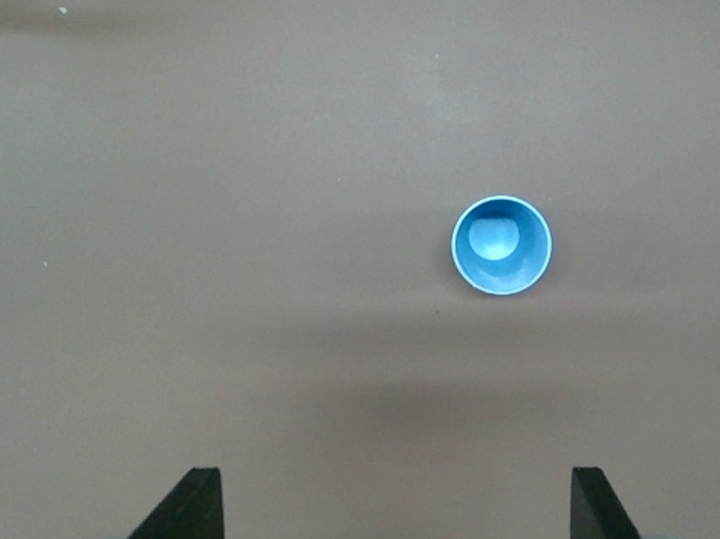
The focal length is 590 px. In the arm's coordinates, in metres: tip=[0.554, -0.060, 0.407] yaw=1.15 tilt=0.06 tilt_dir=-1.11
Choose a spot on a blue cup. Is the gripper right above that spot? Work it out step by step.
Blue cup: at (500, 238)
Going straight down, the gripper lands at: (442, 262)
Offset right in the image ≈ 0.056 m
Offset up in the image ≈ 0.022 m
Image right, in the arm's axes = (cos(yaw), sin(yaw)) = (cos(1.15), sin(1.15)) = (0.408, 0.913)
Image up, in the arm's axes = (-sin(yaw), cos(yaw)) = (-0.913, 0.408)
Move = offset right × image right + offset up × image up = 0.056 × (0.408, 0.913) + 0.022 × (-0.913, 0.408) = (0.003, 0.060) m
Goal = tip + move = (0.554, -0.060) + (0.003, 0.060) = (0.557, 0.000) m
Length of the move = √(0.003² + 0.060²) = 0.060 m
Lined up (within 0.02 m)? 0.060 ≥ 0.02, so no
